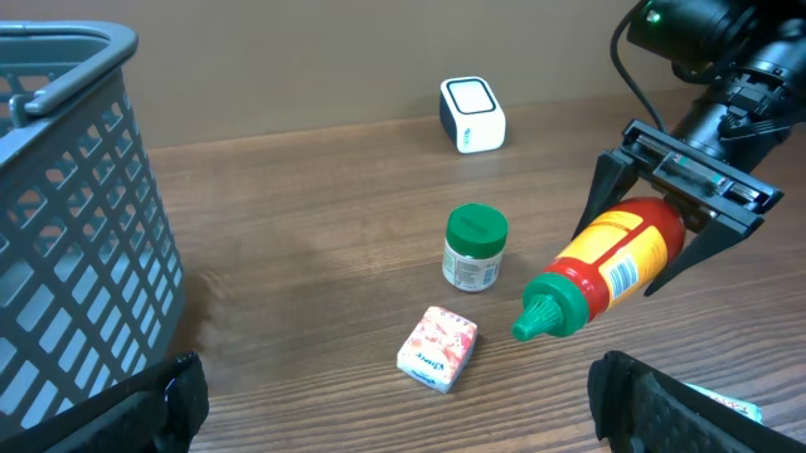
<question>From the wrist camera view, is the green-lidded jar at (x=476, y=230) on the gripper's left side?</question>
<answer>No</answer>
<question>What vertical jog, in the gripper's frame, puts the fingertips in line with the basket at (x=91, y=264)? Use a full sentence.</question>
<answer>For the arm to point straight at the basket at (x=91, y=264), its up/down shift in gripper coordinates is 7.2 cm down.</answer>
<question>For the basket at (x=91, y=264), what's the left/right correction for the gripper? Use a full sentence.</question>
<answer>I need to move sideways to line up with the basket, and the move is 21.4 cm left.</answer>
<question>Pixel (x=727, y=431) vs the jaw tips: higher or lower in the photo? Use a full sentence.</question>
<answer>In the photo, pixel (x=727, y=431) appears lower than the jaw tips.</answer>
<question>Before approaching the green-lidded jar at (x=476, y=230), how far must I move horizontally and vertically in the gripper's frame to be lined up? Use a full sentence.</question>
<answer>Aligning the claw with the green-lidded jar at (x=476, y=230) in the tool frame takes 7.7 cm right and 12.4 cm down.</answer>
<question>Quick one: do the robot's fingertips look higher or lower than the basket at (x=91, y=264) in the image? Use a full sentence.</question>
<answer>In the image, the robot's fingertips appear lower than the basket at (x=91, y=264).</answer>
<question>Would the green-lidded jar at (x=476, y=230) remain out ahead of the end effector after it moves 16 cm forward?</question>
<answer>Yes</answer>
